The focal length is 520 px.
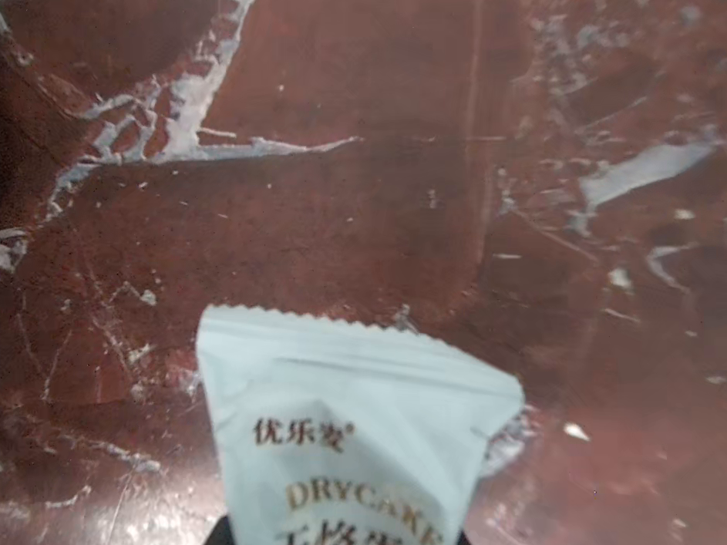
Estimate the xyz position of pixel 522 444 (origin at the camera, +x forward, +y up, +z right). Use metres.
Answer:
(0.146, -0.043, 0.043)

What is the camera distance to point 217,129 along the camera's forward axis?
144 millimetres

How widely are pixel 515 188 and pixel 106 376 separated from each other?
0.418 ft

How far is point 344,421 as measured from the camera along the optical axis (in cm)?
8.9

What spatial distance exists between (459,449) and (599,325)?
2.88 inches

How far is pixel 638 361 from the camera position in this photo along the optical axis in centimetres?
14.3

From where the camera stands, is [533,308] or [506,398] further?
[533,308]

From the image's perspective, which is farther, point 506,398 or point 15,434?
point 15,434

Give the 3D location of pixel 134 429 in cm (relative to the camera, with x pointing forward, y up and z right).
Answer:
(15.2, -4.3, -6.8)

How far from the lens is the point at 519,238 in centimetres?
14.2

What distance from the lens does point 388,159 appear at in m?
0.142

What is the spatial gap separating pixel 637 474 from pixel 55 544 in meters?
0.169

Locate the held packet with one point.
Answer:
[350,431]

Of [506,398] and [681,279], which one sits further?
[681,279]

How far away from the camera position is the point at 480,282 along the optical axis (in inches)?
5.64

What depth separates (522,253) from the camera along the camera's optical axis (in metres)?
0.142

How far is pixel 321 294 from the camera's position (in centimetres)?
14.5

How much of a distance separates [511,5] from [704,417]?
0.372 feet
